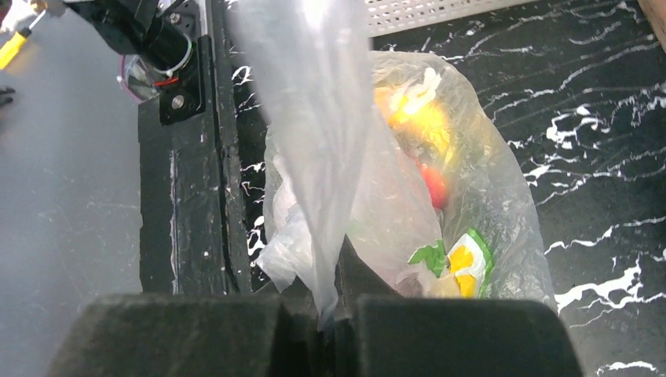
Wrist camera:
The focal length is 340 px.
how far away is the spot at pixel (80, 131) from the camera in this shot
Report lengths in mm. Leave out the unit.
525

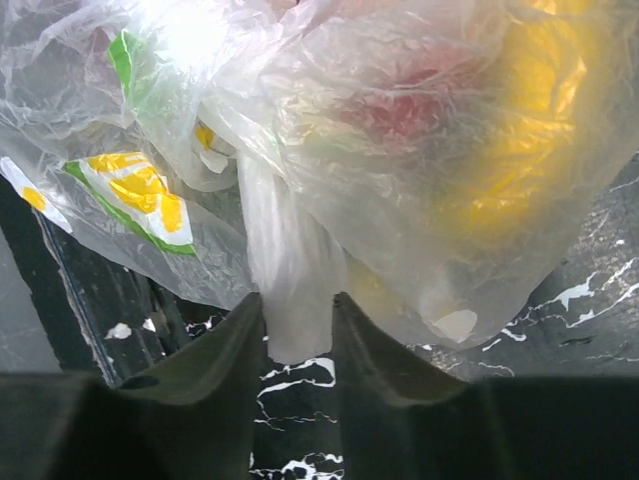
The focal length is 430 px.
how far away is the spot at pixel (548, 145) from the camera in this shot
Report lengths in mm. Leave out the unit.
129

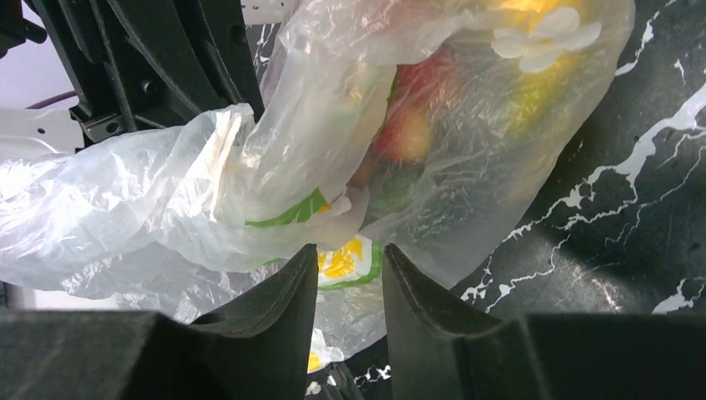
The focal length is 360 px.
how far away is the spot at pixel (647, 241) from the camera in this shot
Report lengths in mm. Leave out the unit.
176

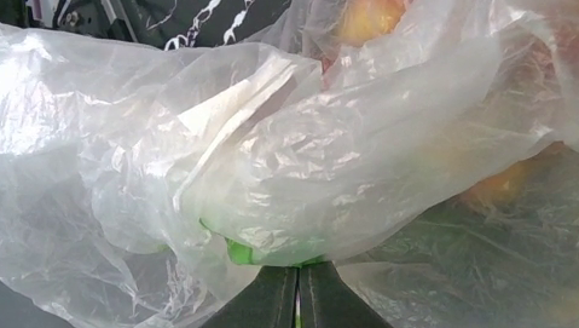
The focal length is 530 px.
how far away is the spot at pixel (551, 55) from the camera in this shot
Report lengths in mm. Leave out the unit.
92

